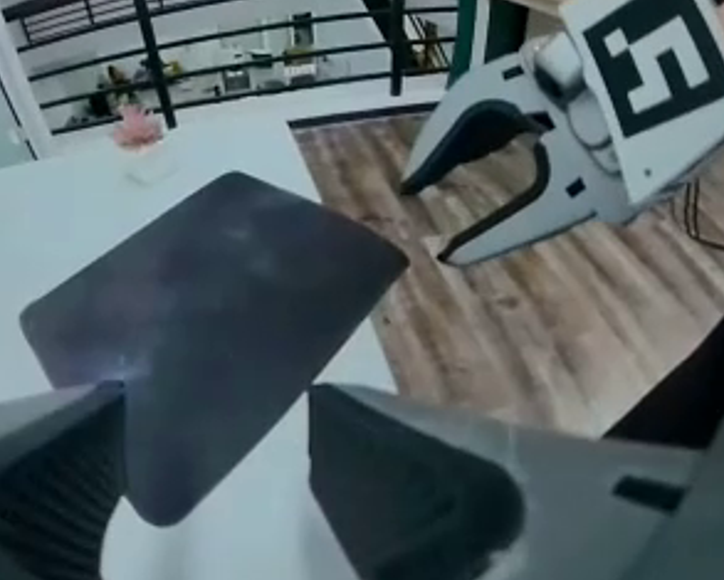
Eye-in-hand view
Query: The spot at pixel column 134, row 211 vs the spot at pixel column 55, row 146: is the first one nearer the camera? True or false?
Result: True
Query: For the spot at pixel column 161, row 99 and the spot at pixel column 297, row 171, whose distance to the camera is larger?
Result: The spot at pixel column 161, row 99
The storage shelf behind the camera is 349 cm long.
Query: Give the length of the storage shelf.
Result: The storage shelf is 349 cm long.
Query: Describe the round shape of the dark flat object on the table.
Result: It's rectangular, not round.
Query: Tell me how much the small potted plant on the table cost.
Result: Can't tell from the photo.
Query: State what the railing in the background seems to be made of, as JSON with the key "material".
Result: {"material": "metal"}
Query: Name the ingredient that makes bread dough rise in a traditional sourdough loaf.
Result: Sourdough starter (wild yeast).
Query: Find the depth of the mat at column 211, row 309. Measure in m. No need to be exact.
Result: ~0.25 m
